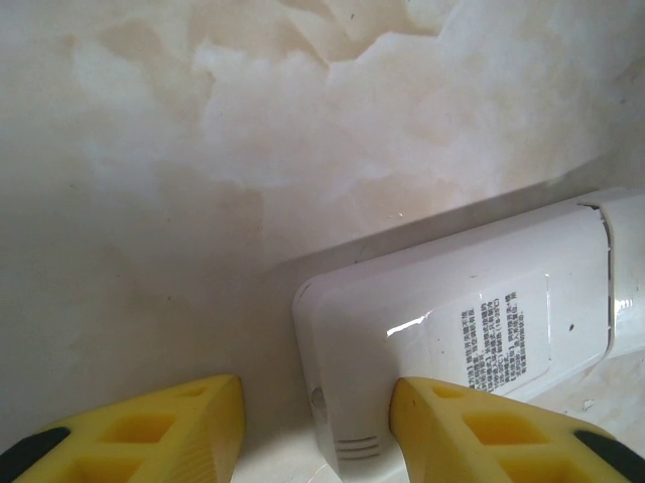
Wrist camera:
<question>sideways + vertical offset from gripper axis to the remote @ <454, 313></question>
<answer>0.032 meters right and 0.016 meters up in the tool frame.</answer>
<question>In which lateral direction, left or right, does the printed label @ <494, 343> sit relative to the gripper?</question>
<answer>For the printed label @ <494, 343>, it's right.</answer>
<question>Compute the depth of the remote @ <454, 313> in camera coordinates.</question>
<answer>Looks like 0.094 meters.</answer>
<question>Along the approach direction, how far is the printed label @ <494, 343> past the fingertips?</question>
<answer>0.011 meters along the approach axis.</answer>
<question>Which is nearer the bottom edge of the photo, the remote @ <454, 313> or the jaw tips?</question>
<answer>The jaw tips are closer to the bottom edge than the remote @ <454, 313>.</answer>
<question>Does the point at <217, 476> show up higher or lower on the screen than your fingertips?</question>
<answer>The point at <217, 476> is lower in the shot.</answer>
